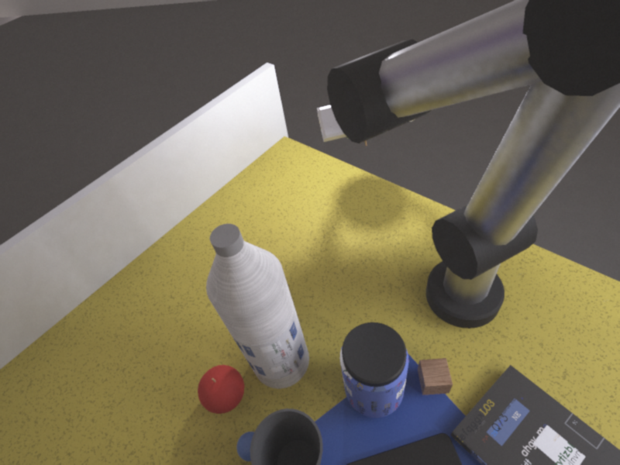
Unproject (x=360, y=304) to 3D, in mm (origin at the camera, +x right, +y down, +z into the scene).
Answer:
(85, 120, 679)

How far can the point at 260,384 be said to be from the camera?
61.4 centimetres

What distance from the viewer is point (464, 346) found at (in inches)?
24.13

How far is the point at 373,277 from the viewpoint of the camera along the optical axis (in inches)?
27.88

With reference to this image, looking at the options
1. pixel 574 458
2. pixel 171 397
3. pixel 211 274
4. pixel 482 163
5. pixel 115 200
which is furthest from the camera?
pixel 482 163

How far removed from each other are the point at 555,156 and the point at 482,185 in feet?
0.325

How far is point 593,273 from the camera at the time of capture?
663 millimetres

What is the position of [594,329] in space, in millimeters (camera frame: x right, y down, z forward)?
(423, 145, 604)

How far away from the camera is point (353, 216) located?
0.803 metres

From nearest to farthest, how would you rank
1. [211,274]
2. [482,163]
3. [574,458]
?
[211,274], [574,458], [482,163]

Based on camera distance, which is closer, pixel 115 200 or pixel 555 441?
pixel 555 441

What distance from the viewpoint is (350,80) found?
42.3 centimetres

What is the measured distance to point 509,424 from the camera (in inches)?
20.62

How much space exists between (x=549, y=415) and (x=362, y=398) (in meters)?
0.246

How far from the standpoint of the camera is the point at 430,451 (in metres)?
0.523

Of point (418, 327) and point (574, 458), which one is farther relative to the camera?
point (418, 327)

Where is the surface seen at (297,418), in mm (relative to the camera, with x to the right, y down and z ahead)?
(-15, 230, 504)

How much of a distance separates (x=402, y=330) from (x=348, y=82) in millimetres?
392

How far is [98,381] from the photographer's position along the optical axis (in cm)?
64.9

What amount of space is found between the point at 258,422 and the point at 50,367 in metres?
0.373

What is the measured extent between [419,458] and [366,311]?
0.730 ft

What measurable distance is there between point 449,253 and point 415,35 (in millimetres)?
2400

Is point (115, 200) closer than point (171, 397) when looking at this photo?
No
